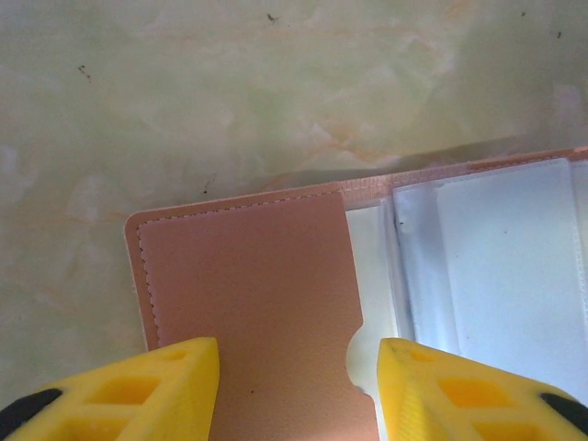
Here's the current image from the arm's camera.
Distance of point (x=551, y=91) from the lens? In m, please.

0.130 meters

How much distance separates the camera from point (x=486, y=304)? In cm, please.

11.5 centimeters

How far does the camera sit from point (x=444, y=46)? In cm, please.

11.9 centimeters

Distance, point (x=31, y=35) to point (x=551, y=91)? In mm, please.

165 millimeters

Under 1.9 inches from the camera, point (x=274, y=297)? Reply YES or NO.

NO

